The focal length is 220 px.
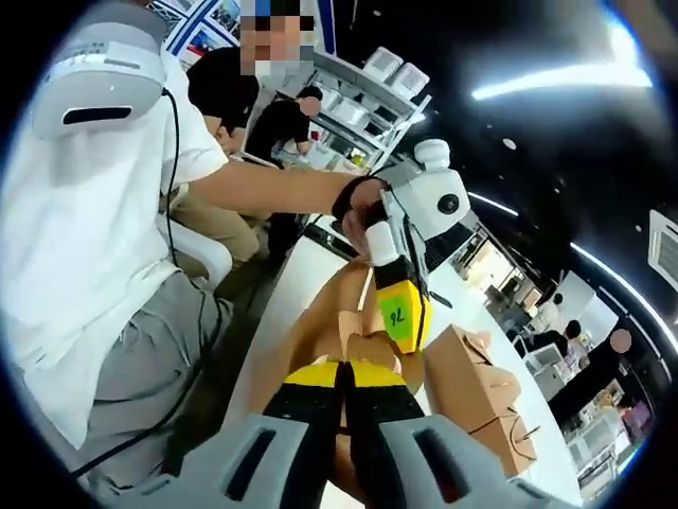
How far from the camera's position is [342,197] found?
0.861 ft

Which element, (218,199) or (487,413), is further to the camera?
(218,199)

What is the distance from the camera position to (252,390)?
16.2cm

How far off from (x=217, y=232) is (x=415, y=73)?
2.387 metres

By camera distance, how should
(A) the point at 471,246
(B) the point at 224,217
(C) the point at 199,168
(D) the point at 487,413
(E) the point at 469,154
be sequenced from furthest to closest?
(A) the point at 471,246
(E) the point at 469,154
(B) the point at 224,217
(C) the point at 199,168
(D) the point at 487,413

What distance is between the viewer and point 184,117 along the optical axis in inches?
8.39

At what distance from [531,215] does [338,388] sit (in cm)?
508.2

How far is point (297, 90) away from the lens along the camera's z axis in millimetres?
2385

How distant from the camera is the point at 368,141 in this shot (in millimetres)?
2025

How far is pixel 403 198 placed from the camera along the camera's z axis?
0.192 m

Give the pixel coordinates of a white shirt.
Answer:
[95,212]

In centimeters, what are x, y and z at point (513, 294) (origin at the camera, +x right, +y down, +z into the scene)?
(420.9, 95.0, 432.8)

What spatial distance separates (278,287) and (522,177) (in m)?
4.118

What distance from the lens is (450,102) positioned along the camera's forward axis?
8.293 feet

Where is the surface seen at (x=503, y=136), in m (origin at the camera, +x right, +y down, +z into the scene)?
(2.307, -1.735, 2.259)

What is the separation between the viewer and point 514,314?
13.454 feet

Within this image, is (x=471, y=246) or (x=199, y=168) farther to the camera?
(x=471, y=246)

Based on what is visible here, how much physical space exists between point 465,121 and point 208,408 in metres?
4.059

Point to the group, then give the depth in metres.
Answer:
[482,398], 0.209 metres

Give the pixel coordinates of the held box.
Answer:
(323, 318)
